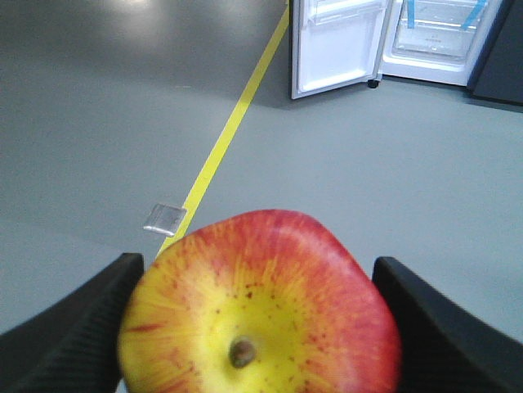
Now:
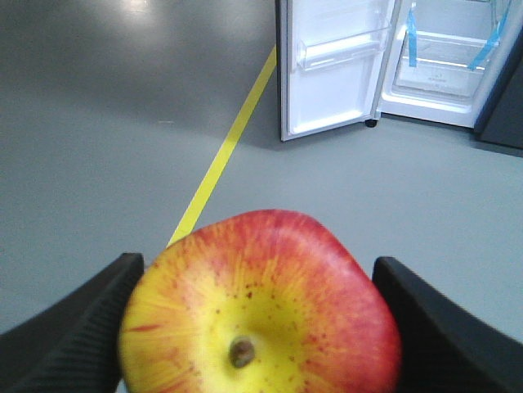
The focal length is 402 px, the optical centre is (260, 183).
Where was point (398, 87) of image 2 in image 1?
[397, 49]
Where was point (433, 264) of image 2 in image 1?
[431, 199]
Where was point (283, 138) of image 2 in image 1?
[293, 97]
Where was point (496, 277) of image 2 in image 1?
[487, 208]
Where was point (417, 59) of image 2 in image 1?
[415, 20]
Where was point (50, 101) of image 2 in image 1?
[72, 69]
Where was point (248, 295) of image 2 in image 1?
moved
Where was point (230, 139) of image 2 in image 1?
[243, 100]
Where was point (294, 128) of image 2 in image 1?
[304, 87]
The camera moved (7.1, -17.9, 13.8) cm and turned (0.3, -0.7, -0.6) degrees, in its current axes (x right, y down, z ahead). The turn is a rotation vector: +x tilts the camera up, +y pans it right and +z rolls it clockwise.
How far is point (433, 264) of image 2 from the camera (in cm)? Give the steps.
Match in image 1: (431, 199)
Lens distortion: small
With the camera's turn undone = (431, 199) rotated by (-0.3, 0.7, 0.6) degrees = (437, 203)
Disparity in y = 203 − 264 = -61 px
Pixels from centre = 203 − 183 = 20 px
Depth = (focal length × move down − pixels from centre × move ahead) / disparity = (402 × (-17.9) − 20 × 13.8) / (-61) = (-7195.8 − 276) / (-61) = -7471.8 / (-61) = 122.5 cm
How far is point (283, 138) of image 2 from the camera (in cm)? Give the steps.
Match in image 1: (293, 97)
Lens distortion: small
With the camera's turn undone = (293, 97) rotated by (-0.3, 0.7, 0.6) degrees = (299, 99)
Disparity in y = 99 − 138 = -39 px
Pixels from centre = 99 − 183 = -84 px
Depth = (focal length × move down − pixels from centre × move ahead) / disparity = (402 × (-17.9) − (-84) × 13.8) / (-39) = (-7195.8 − (-1159.2)) / (-39) = -6036.6 / (-39) = 154.8 cm
